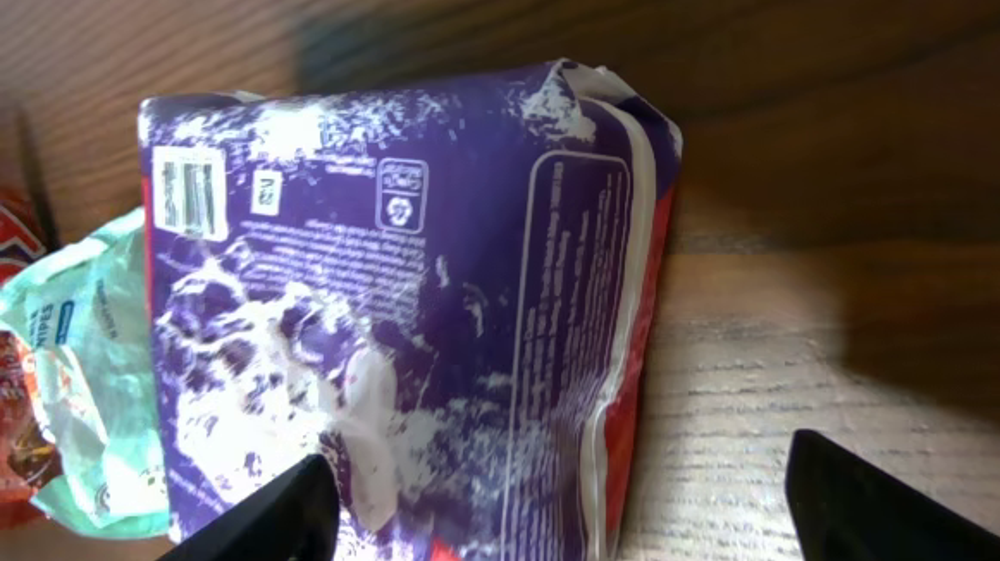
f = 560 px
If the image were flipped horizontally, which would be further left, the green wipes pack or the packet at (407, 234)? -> the packet
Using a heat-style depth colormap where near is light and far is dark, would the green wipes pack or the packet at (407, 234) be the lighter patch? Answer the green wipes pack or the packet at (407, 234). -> the packet
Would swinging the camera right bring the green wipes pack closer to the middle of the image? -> no
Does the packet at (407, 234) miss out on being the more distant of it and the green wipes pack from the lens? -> yes
